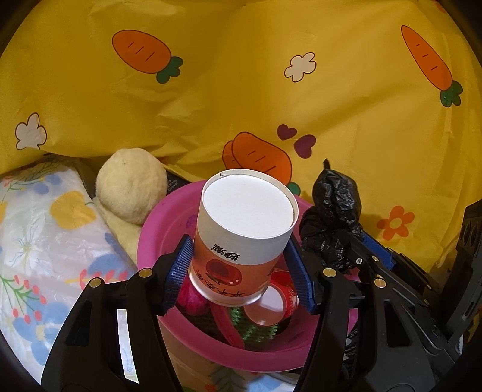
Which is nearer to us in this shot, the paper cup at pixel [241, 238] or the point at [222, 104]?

The paper cup at pixel [241, 238]

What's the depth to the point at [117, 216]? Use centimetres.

Roughly 26.8 centimetres

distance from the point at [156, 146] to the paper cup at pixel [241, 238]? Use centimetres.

Roughly 41.7 centimetres

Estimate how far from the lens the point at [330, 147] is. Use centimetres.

Roughly 30.6 centimetres

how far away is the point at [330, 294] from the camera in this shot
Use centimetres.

Roughly 5.7 centimetres

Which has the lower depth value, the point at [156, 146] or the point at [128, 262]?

The point at [128, 262]

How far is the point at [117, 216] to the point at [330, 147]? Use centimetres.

Roughly 40.5 centimetres

